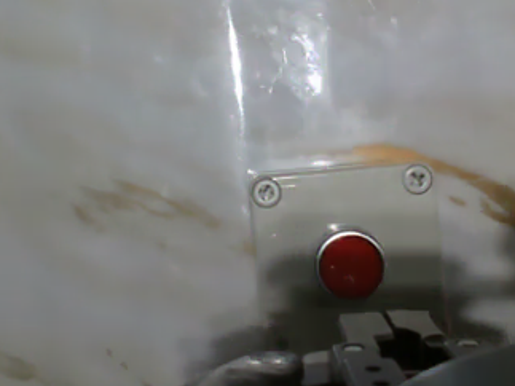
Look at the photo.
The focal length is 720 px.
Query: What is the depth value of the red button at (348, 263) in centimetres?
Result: The depth is 27.5 centimetres.
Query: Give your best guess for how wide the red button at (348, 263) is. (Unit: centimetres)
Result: 2.5 centimetres, roughly.
